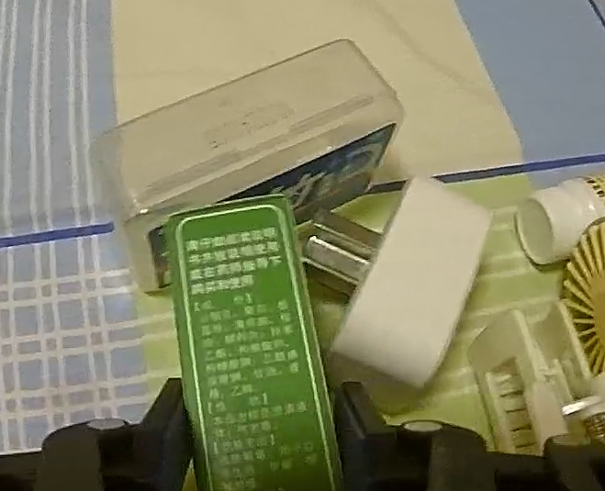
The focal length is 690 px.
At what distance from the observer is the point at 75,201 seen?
8.63 inches

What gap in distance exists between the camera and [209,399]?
0.132 metres

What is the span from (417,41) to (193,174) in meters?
0.141

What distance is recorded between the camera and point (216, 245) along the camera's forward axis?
144 mm

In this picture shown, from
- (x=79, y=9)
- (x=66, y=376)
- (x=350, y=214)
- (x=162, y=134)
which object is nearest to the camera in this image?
(x=162, y=134)

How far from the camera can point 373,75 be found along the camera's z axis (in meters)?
0.189

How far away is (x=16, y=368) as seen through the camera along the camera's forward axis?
193mm

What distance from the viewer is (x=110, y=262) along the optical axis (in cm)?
21.2

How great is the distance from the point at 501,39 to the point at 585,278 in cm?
12.3

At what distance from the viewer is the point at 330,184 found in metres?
0.201

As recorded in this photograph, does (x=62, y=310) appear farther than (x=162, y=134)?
Yes

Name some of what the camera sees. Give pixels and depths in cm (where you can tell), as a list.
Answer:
- long green box (256, 370): 13.4 cm
- white plug adapter (412, 288): 16.9 cm
- clear plastic case (251, 156)
- small white bottle (581, 206): 21.4 cm

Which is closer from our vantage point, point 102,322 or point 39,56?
point 102,322

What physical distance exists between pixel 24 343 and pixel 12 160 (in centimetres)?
6.7

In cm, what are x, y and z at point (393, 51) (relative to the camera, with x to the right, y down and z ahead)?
(3.7, -7.7, 26.5)

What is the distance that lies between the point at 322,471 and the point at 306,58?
0.370ft

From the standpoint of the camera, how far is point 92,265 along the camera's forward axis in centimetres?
21.1

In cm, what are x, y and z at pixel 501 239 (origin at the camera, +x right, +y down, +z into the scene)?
(7.0, -0.2, 23.4)
